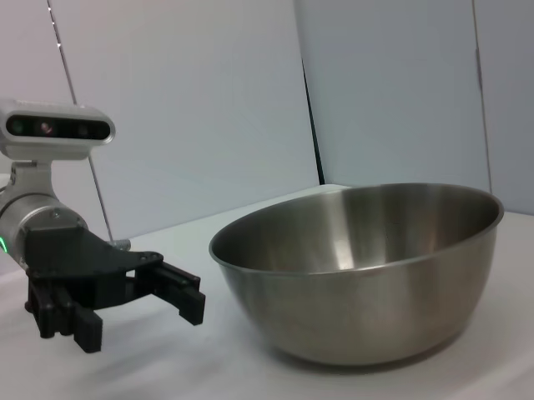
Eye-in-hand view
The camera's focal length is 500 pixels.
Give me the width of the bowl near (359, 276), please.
about 176 millimetres
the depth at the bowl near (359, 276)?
about 298 millimetres
